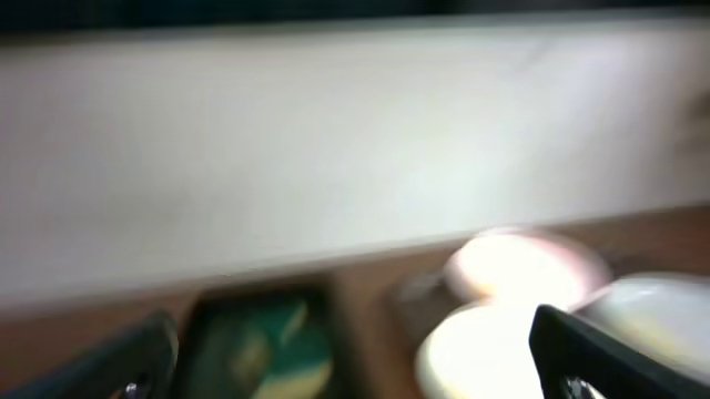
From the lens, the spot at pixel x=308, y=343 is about 42.4cm away.
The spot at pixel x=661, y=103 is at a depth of 73.0cm.
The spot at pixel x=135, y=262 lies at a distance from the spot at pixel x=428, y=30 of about 62.0cm.
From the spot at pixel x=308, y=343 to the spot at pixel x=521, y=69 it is 58.2cm.
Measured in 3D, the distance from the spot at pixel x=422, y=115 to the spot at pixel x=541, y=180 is 29.5cm.
